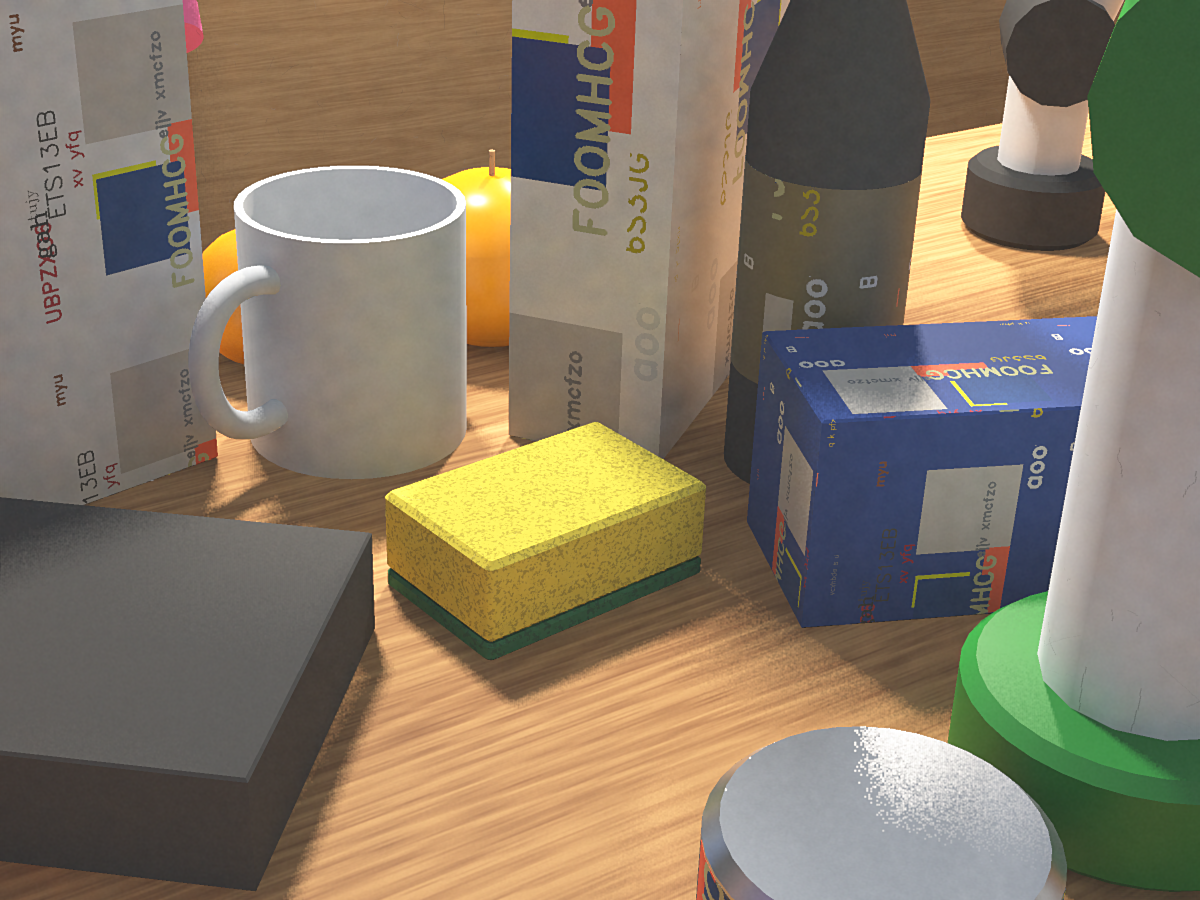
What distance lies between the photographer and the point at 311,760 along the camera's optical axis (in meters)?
0.47

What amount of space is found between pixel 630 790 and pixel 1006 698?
103 millimetres

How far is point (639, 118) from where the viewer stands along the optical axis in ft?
1.90

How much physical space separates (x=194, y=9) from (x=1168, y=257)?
56.7 centimetres

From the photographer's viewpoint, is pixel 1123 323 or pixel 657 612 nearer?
pixel 1123 323

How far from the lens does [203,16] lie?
3.378 feet

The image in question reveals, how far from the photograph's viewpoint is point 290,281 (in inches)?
23.21

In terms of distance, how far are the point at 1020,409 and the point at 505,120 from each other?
714 millimetres

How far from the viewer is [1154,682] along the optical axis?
434 mm

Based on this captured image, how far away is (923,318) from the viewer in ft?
2.52

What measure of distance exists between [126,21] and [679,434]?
24.6 cm

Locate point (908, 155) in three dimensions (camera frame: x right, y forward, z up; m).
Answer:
(0.101, 0.570, 0.096)

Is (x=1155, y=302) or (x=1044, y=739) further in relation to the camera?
(x=1044, y=739)

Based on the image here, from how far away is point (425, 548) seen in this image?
532 millimetres

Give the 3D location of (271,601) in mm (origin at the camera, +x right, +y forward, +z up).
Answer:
(-91, 483, -42)

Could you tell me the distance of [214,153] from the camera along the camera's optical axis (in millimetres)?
1069

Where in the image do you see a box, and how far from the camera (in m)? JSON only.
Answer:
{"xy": [915, 464], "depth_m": 0.523}

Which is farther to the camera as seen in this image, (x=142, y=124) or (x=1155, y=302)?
(x=142, y=124)
